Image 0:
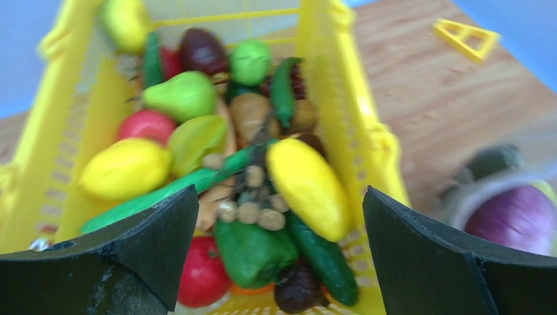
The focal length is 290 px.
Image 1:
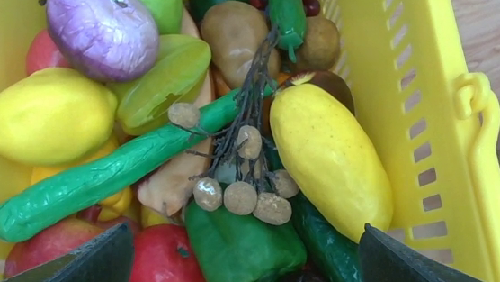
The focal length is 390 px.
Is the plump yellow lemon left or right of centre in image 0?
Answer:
left
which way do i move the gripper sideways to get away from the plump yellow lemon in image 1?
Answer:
right
